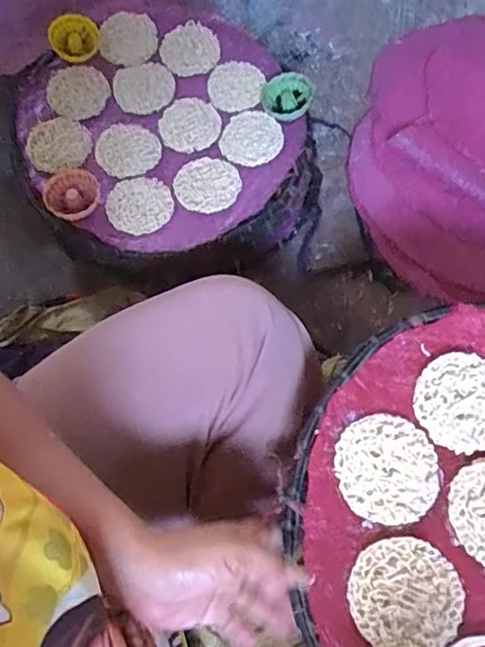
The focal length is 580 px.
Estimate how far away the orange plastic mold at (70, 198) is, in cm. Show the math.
Endpoints: (41, 195), (100, 195)
Real span ≈ 6.6 cm
Span in the image = 100 - 41 = 59 px
Depth = focal length · real span / span in the image = 580 · 6.6 / 59 = 64.9 cm
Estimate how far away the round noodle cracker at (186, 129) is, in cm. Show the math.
Endpoints: (157, 125), (222, 125)
Real span ≈ 8.0 cm
Span in the image = 222 - 157 = 65 px
Depth = focal length · real span / span in the image = 580 · 8.0 / 65 = 71.4 cm
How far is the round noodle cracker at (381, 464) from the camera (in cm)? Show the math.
Endpoints: (386, 414), (386, 527)
Real span ≈ 8.4 cm
Span in the image = 527 - 414 = 113 px
Depth = focal length · real span / span in the image = 580 · 8.4 / 113 = 43.1 cm
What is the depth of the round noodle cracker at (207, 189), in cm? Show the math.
Endpoints: (172, 185), (242, 185)
Real span ≈ 8.1 cm
Span in the image = 242 - 172 = 70 px
Depth = focal length · real span / span in the image = 580 · 8.1 / 70 = 67.1 cm
